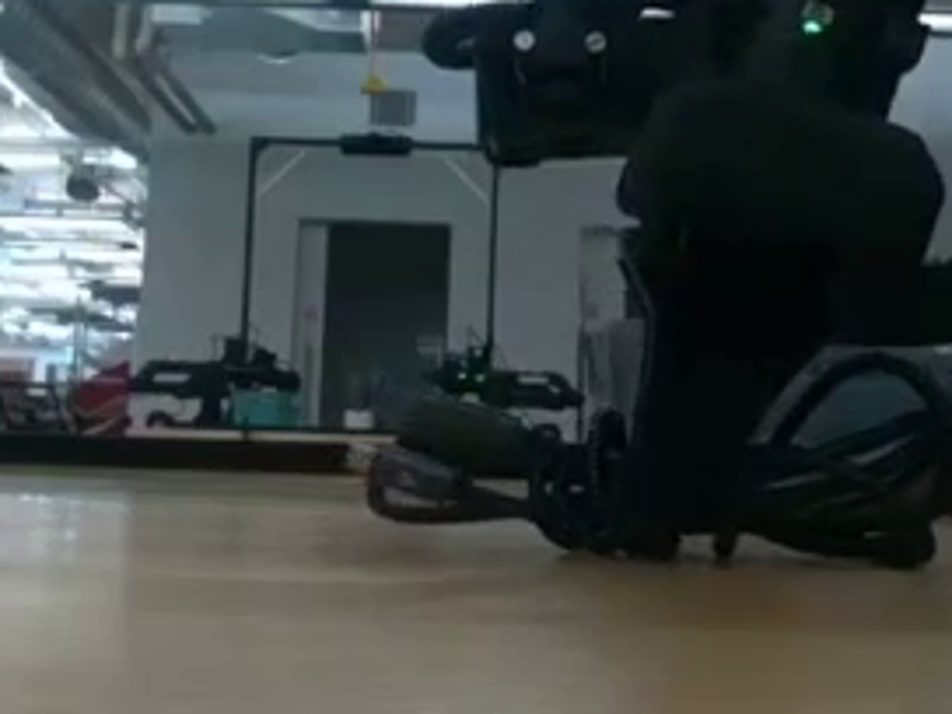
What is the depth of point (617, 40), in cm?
29.0
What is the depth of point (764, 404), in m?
0.289
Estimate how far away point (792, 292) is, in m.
0.270
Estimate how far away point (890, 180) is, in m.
0.222
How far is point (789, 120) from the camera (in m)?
0.225
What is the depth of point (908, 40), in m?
0.292
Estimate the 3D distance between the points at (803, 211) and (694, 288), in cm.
6.9
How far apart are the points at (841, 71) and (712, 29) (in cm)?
3.4
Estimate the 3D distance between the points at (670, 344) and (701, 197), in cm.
7.2
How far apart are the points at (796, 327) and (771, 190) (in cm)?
6.7
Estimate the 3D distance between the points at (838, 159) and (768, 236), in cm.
4.8
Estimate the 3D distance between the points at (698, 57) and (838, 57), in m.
0.035
